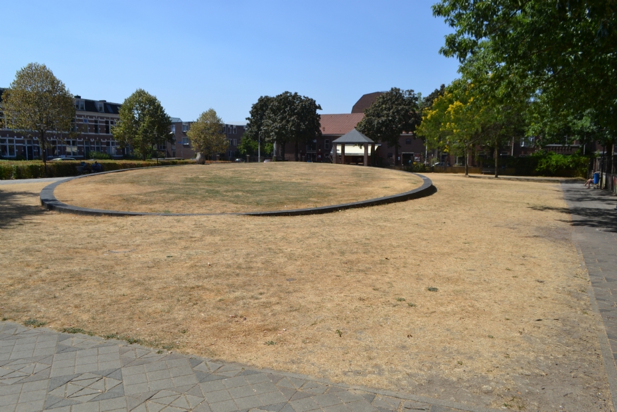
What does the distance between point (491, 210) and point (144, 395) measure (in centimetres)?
1422

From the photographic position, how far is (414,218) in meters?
13.6

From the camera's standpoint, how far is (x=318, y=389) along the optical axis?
3584mm

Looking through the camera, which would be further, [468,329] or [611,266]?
[611,266]

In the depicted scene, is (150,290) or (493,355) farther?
(150,290)

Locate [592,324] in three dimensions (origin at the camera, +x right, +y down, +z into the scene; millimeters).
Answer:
(3148, 1311, 5016)

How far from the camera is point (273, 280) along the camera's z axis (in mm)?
6734

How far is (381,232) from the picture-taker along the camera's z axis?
1111cm

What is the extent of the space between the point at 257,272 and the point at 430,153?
72.2m

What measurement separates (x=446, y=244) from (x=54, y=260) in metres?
7.57

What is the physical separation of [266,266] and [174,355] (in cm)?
343

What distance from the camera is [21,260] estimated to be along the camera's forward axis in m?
7.71

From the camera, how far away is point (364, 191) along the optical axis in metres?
19.7

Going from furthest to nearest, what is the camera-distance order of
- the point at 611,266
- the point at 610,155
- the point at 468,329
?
the point at 610,155 → the point at 611,266 → the point at 468,329

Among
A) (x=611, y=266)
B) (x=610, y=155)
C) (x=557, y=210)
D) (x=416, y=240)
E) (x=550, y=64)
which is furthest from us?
(x=610, y=155)

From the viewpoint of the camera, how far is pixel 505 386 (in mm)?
3674

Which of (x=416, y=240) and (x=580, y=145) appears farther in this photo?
(x=580, y=145)

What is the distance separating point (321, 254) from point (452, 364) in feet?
15.2

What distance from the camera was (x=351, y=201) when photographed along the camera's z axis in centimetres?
1677

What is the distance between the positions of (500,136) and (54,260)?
43.5m

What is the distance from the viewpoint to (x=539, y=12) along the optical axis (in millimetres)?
12164

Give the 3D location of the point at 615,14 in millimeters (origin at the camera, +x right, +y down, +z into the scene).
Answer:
(7297, -4536, 10773)

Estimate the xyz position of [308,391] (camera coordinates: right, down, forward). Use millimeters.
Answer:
(3, 1454, 3553)
